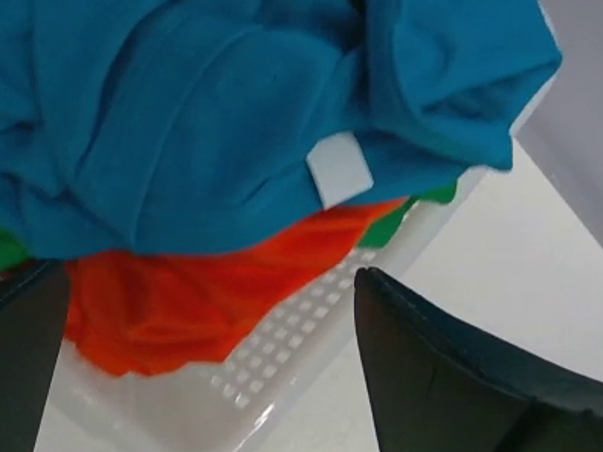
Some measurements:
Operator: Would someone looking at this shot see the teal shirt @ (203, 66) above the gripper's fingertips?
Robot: Yes.
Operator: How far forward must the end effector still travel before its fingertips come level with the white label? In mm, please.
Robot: The forward distance from the fingertips along the gripper's pointing direction to the white label is 70mm.
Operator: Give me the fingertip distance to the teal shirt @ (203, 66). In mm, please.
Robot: From the end effector fingertips to the teal shirt it is 68mm.
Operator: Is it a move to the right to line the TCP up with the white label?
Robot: yes
